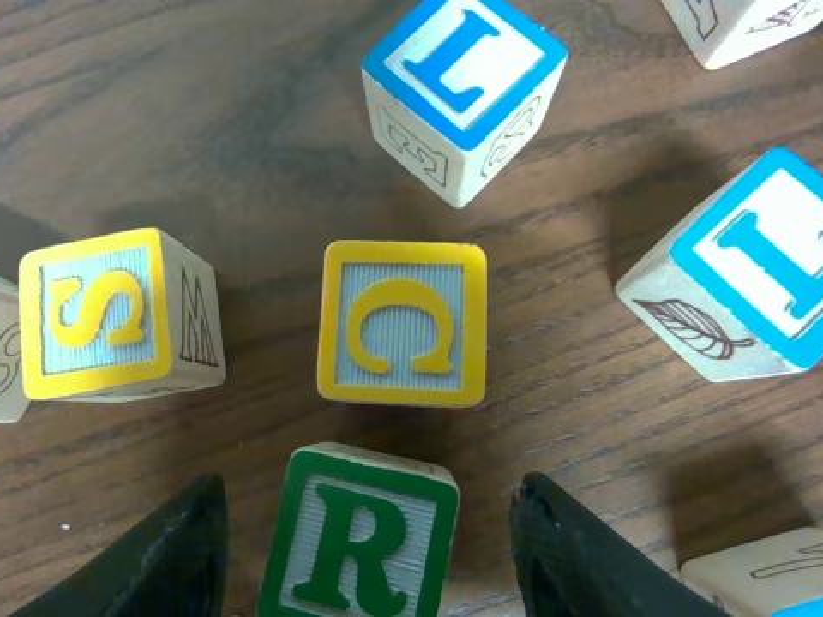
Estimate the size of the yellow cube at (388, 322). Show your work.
True size ≈ 3.0 cm
Edges: (321, 320), (485, 326)
Size in pixels = √((485 - 321)² + (326 - 320)²) = 164 px
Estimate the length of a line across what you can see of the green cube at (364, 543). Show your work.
True size ≈ 3.0 cm
Edges: (279, 526), (449, 560)
Size in pixels = √((449 - 279)² + (560 - 526)²) = 173 px
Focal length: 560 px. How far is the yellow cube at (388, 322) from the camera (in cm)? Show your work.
Depth = focal length × true size / size in pixels = 560 × 3.0 / 164 = 10.2 cm
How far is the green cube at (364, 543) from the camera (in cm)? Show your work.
Depth = focal length × true size / size in pixels = 560 × 3.0 / 173 = 9.7 cm
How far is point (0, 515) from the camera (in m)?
0.13
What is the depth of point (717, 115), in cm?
13.3
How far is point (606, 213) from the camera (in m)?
0.13
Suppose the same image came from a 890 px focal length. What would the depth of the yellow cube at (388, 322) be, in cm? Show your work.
Depth = focal length × true size / size in pixels = 890 × 3.0 / 164 = 16.3 cm
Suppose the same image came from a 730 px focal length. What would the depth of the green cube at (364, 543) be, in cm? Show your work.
Depth = focal length × true size / size in pixels = 730 × 3.0 / 173 = 12.7 cm
